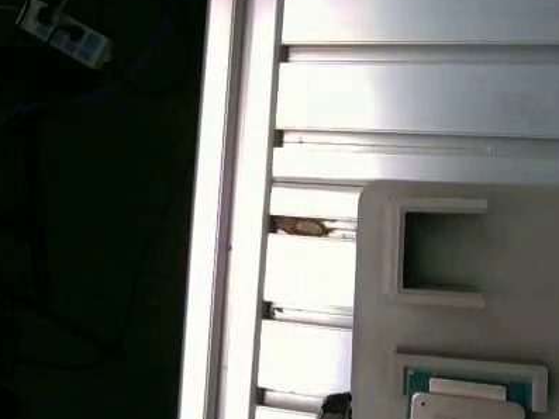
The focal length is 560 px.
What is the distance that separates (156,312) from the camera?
1029mm

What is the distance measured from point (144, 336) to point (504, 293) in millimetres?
900

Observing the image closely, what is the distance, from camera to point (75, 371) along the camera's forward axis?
105.7cm

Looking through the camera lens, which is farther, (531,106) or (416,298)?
(531,106)

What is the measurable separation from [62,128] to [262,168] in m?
0.946

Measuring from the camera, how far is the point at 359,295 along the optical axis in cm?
23.7

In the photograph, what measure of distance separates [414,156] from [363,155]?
0.022 meters

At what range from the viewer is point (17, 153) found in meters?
1.106

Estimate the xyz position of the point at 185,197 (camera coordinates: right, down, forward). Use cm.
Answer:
(-17.5, -2.2, 103.0)

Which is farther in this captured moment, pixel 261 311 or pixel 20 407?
pixel 20 407

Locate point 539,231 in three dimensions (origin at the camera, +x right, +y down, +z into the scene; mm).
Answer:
(103, 9, 225)

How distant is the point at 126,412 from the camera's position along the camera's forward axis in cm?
103.3

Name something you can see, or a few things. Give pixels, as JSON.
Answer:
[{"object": "grey holder plate", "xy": [444, 287]}]

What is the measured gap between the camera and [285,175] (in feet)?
0.834

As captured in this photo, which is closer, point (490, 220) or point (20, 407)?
point (490, 220)

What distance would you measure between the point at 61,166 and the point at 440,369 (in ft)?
3.296

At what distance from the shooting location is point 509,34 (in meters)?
0.237

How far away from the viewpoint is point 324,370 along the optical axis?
246 millimetres
